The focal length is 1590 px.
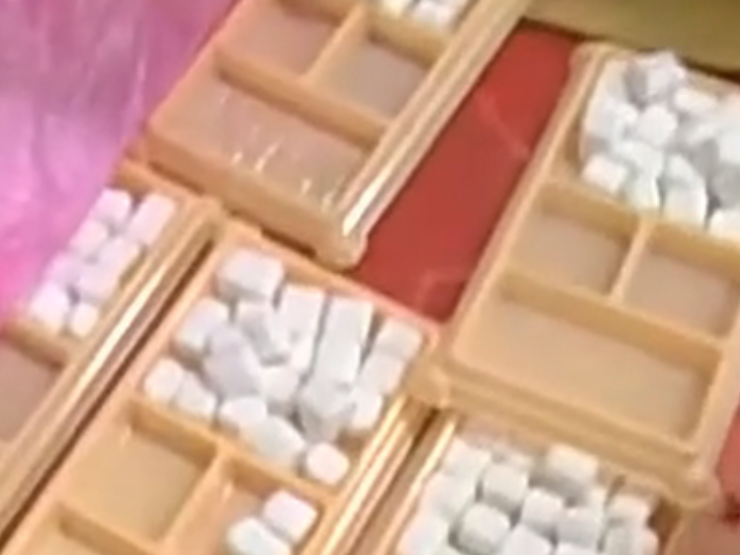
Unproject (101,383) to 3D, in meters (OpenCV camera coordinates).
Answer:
(-0.073, 0.029, 0.434)

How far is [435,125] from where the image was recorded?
47.2 cm

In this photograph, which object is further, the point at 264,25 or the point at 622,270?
the point at 264,25

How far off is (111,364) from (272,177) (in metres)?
0.08

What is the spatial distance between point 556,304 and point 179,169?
0.397ft

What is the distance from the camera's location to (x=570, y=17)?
0.49 meters

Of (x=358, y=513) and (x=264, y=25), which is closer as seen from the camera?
(x=358, y=513)

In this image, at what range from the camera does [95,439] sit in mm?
427

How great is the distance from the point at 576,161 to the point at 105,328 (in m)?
0.14

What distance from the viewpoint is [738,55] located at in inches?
18.73

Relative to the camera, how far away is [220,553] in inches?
16.16

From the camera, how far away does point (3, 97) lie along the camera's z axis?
1.412 feet

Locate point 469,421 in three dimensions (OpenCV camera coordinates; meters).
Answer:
(0.027, 0.039, 0.428)

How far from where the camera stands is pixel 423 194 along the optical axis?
18.56 inches

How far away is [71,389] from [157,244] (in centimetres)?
5.1

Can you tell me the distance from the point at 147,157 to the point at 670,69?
6.20 inches

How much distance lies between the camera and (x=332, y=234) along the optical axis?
45.6cm

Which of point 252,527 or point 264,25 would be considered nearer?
point 252,527

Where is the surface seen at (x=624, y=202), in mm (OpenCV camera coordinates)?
(72, -21, 452)

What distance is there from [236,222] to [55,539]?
0.348 feet

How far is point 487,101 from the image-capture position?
0.49 m
